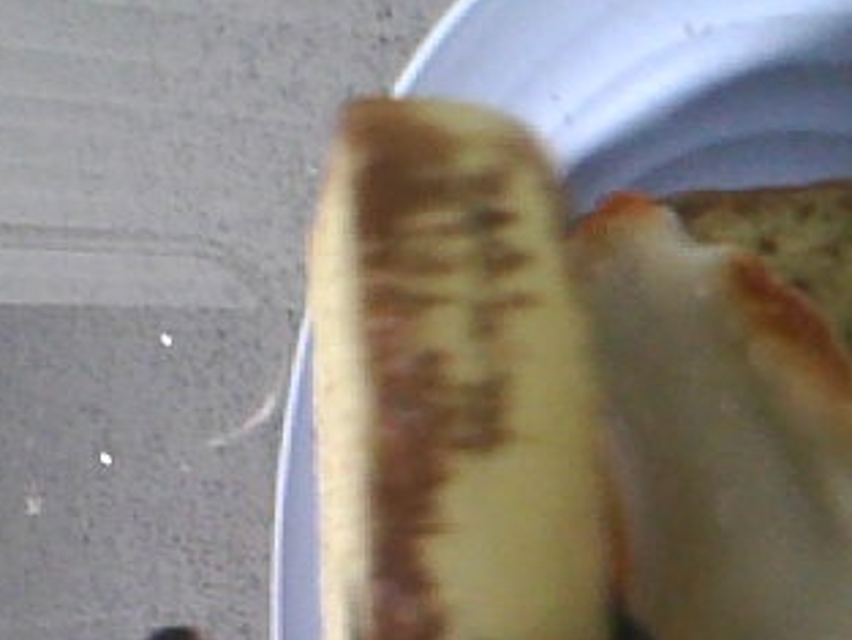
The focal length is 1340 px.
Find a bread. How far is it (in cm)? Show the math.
Position in the image: (455, 379)
Endpoints: (322, 576), (605, 565)
Size in pixels = √((605 − 322)² + (576 − 565)²) = 283 px
Actual size ≈ 2.1 cm
Depth = focal length × actual size ÷ size in pixels = 1340 × 2.1 ÷ 283 = 9.9 cm
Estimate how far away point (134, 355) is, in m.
0.491
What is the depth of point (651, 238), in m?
0.168
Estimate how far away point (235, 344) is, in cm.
39.6
